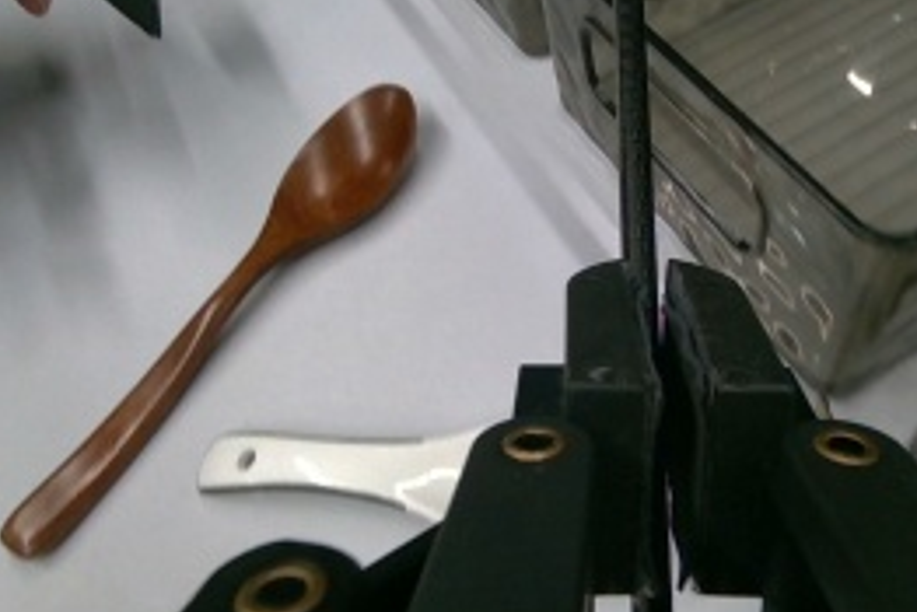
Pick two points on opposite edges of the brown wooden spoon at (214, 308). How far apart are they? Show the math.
Actual size ≈ 17.9 cm
Endpoints: (0, 535), (412, 100)
Size in pixels = √((412 - 0)² + (535 - 100)²) = 599 px
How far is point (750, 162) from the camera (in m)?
0.173
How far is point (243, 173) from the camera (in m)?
0.287
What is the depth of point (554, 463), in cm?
6.7
